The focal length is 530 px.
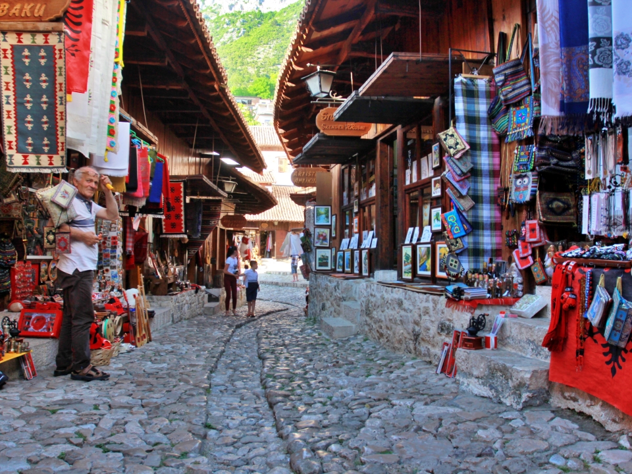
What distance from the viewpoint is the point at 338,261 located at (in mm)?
12066

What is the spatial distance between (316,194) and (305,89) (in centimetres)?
322

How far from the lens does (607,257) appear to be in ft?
11.3

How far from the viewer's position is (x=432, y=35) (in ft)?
25.8

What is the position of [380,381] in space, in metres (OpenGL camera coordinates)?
(0.62, -1.38, -5.06)

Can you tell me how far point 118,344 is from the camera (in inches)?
241

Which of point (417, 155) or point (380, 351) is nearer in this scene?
point (380, 351)

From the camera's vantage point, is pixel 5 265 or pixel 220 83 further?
pixel 220 83

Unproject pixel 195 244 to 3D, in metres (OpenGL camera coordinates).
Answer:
(-3.11, -0.20, -13.70)

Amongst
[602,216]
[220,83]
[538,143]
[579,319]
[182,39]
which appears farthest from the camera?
[220,83]

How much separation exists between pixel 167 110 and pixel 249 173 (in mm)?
19731

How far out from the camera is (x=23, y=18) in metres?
4.22

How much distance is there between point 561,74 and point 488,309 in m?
2.20

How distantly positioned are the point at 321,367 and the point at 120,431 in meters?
2.84

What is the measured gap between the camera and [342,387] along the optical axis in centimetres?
495

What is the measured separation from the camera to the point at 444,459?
120 inches

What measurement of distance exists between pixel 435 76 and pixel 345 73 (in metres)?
4.17

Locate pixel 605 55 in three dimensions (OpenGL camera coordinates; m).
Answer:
(1.88, 1.18, -3.45)

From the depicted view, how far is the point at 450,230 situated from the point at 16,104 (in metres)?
4.54

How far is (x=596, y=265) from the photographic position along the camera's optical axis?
353cm

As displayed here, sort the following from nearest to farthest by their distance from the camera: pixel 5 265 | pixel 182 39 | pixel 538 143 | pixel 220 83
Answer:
pixel 538 143
pixel 5 265
pixel 182 39
pixel 220 83

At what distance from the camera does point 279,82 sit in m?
10.4

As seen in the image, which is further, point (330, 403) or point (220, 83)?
point (220, 83)
